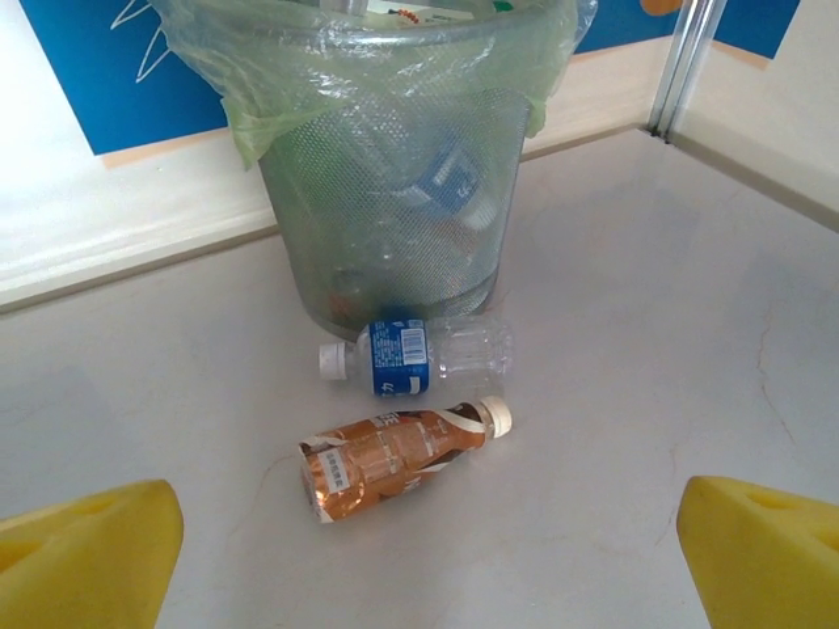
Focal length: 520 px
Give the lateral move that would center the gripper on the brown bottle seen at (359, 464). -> 4.3 cm left
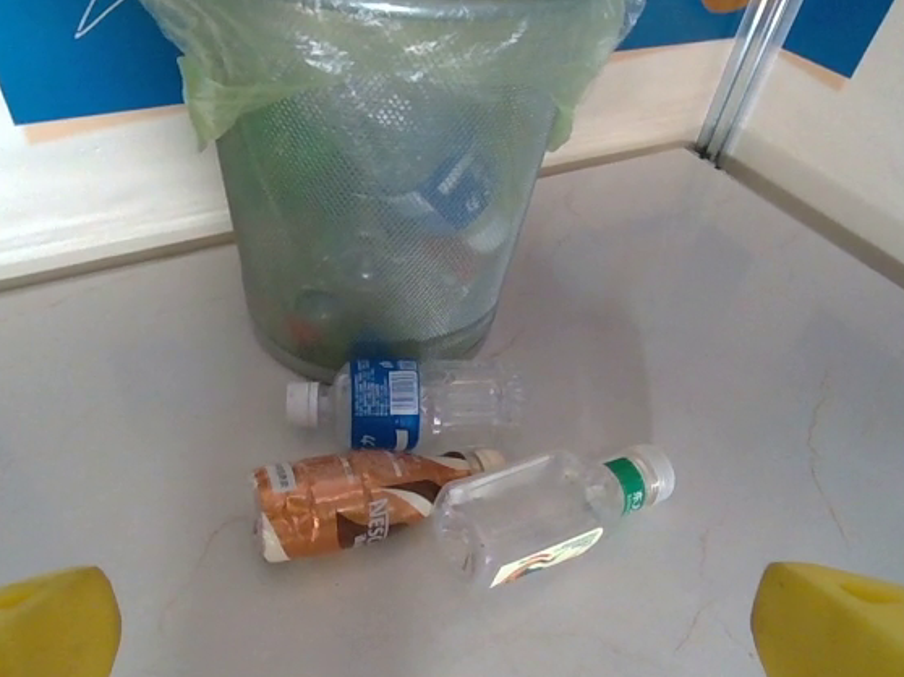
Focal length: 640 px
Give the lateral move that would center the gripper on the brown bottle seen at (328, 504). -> 5.7 cm left
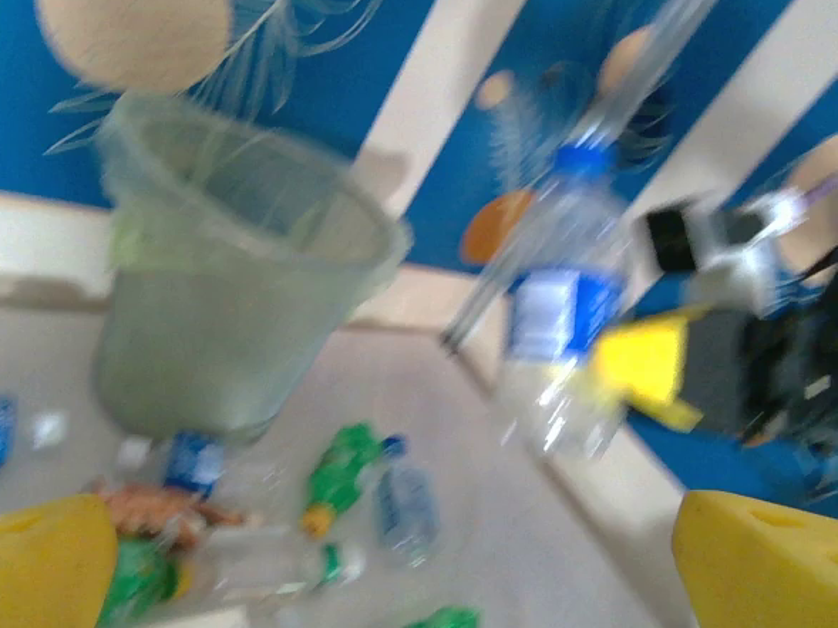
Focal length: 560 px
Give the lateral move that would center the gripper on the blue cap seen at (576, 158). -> 9.4 cm right
